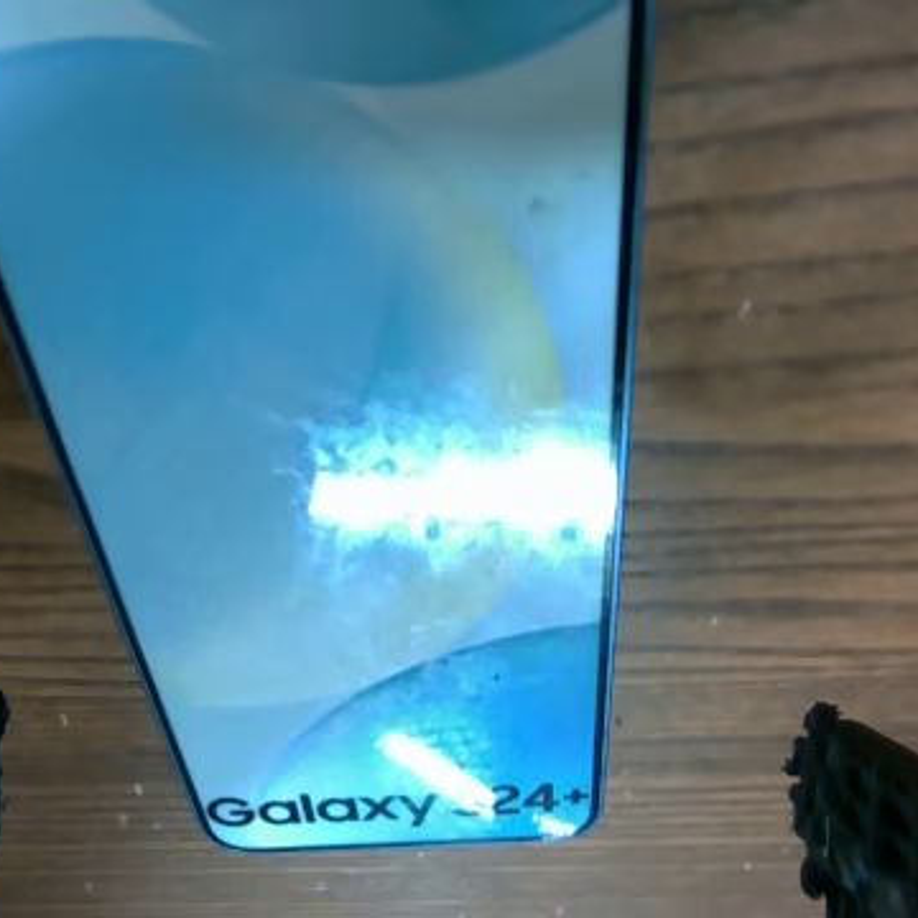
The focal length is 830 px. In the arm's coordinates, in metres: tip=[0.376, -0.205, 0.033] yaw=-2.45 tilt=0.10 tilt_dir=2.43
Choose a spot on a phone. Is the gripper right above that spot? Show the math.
Phone: pixel (299, 192)
Going straight down, the gripper lands at: (404, 595)
Error right in the image ≈ -0.012 m
Error up in the image ≈ 0.056 m
Image right, in the arm's axes = (cos(yaw), sin(yaw)) = (cos(-2.45), sin(-2.45)) = (-0.770, -0.638)
Image up, in the arm's axes = (-sin(yaw), cos(yaw)) = (0.638, -0.770)
Move = error right * image right + error up * image up = -0.012 * (-0.770, -0.638) + 0.056 * (0.638, -0.770) = (0.045, -0.035) m
New position = tip + move = (0.376, -0.205) + (0.045, -0.035) = (0.421, -0.240) m
Length of the move = sqrt(0.045^2 + (-0.035)^2) = 0.057 m
Lined up (within 0.02 m)? 0.057 >= 0.02, so no
